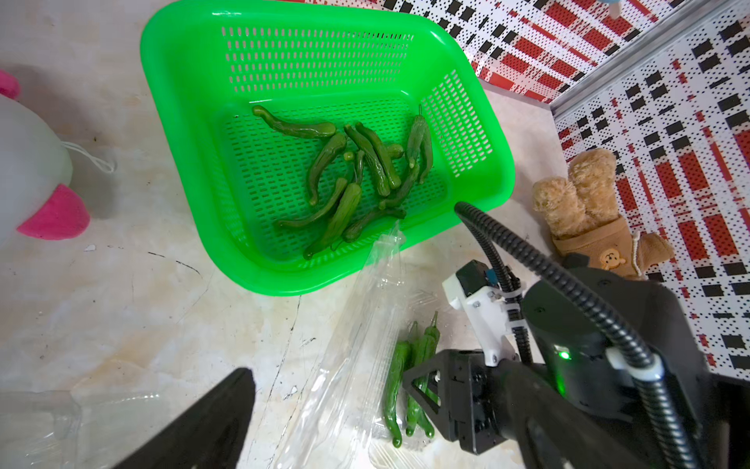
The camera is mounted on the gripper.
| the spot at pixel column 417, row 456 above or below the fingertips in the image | below |
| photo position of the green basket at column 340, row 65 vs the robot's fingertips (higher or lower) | higher |
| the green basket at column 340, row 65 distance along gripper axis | 347 mm |
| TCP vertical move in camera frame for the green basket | up |
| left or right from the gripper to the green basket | left |
